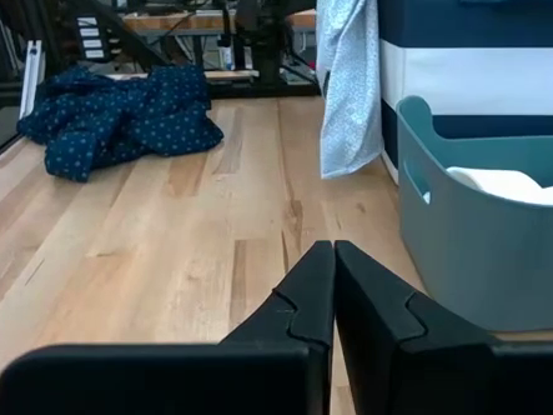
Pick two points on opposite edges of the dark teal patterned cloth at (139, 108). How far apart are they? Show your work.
True size ≈ 25.5 cm
Edge pixels: (29, 137), (208, 91)
Size in the image = √((208 - 29)² + (137 - 91)²) = 185 px
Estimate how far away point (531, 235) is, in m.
0.223
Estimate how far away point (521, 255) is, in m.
0.233
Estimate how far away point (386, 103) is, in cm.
42.5
